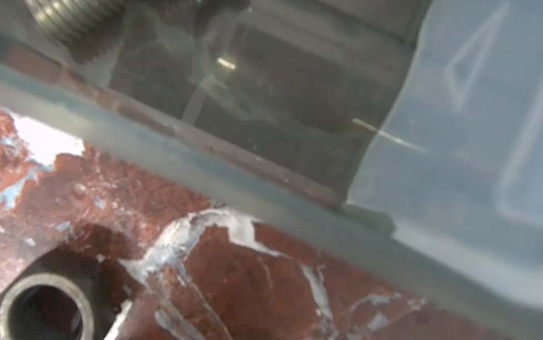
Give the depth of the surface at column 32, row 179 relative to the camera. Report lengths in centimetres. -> The depth is 8.6cm.
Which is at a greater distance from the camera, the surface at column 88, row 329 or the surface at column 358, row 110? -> It would be the surface at column 358, row 110.
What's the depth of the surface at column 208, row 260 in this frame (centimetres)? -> It's 9.5cm away.
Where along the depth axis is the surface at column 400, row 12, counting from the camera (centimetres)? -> Around 9.7cm.
